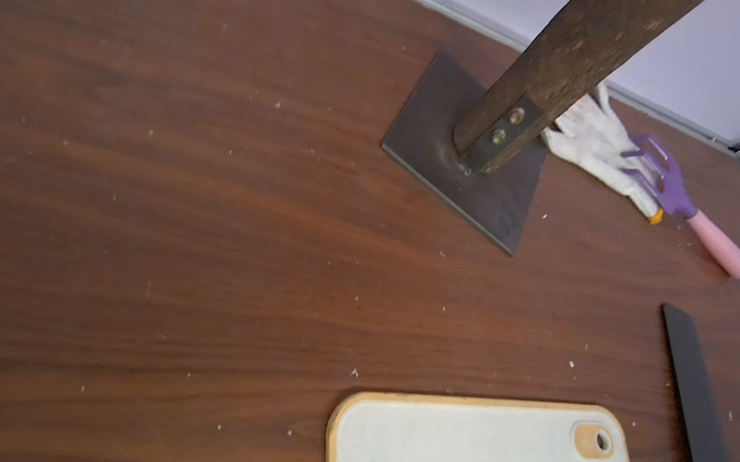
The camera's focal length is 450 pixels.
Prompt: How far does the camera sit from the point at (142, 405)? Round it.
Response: About 22 cm.

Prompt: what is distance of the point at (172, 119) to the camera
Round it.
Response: About 29 cm.

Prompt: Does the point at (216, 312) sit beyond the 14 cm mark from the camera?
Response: Yep.

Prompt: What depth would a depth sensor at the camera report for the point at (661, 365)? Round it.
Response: About 42 cm.

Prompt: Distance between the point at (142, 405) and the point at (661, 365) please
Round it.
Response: About 44 cm.

